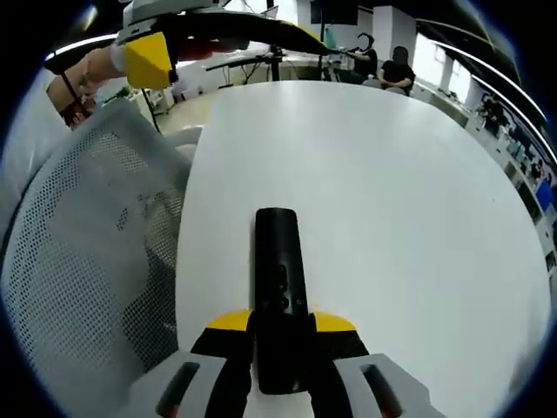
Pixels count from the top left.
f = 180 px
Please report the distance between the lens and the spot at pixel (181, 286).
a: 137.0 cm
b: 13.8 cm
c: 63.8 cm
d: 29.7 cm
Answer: b
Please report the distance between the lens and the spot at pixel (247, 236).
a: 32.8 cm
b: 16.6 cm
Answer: b
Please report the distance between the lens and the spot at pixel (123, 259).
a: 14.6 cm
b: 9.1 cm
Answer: a
